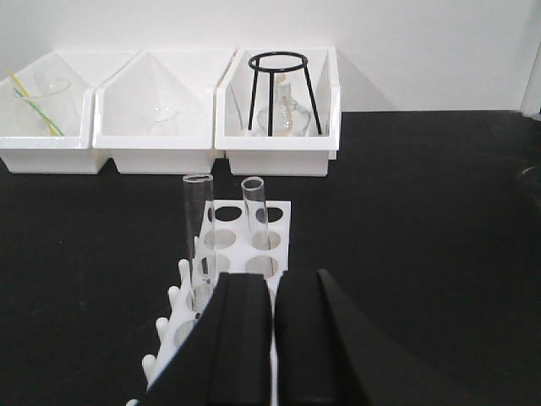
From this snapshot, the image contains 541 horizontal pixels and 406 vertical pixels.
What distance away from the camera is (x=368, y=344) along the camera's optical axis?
7.8cm

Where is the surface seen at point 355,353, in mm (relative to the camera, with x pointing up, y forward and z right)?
(-29, 75, 15)

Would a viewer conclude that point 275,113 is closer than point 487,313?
No

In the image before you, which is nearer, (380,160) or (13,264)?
(13,264)

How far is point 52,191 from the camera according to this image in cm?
55.6

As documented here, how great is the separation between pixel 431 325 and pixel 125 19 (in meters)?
0.618

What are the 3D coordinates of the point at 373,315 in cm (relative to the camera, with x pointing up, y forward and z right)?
(-11.2, 37.1, 9.1)

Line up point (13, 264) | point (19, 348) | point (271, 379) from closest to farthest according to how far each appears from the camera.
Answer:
point (271, 379) → point (19, 348) → point (13, 264)

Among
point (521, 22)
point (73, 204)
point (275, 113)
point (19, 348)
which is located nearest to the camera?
point (19, 348)

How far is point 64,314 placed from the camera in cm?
38.6

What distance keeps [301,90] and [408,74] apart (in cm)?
19.9

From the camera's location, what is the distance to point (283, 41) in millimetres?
672

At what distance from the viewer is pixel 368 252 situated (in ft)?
1.432

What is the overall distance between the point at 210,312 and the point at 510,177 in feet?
1.801

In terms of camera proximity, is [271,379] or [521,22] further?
[521,22]

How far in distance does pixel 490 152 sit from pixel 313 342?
1.944 ft

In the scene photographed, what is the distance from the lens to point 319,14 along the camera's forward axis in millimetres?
645

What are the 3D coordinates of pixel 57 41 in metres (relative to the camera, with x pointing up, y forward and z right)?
(0.244, 0.703, -0.354)

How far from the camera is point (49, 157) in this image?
572mm

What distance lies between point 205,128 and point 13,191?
27.2cm

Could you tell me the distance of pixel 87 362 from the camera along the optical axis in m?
0.344

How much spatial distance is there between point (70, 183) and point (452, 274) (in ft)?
1.576

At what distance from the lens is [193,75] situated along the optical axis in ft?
2.312
